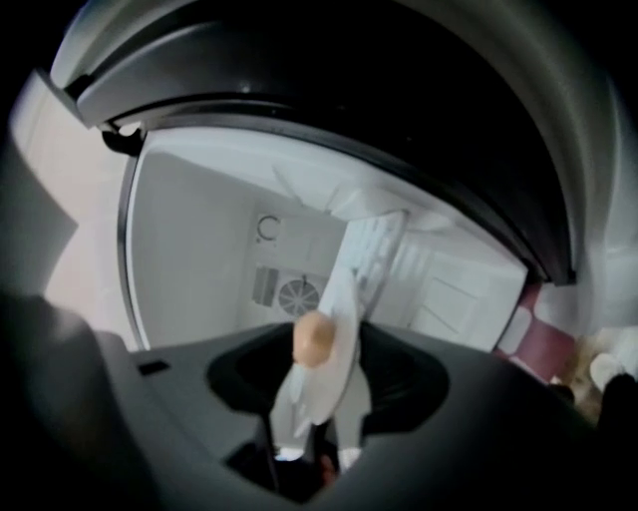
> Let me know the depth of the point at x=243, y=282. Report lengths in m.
~0.288 metres
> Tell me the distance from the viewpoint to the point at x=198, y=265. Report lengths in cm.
~15.8 centimetres
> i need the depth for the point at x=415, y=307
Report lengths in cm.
~28.7 centimetres
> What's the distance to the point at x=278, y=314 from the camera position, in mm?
~303 millimetres
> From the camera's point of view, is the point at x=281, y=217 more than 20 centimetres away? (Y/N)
Y
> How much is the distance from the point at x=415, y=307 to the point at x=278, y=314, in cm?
~29.9 centimetres
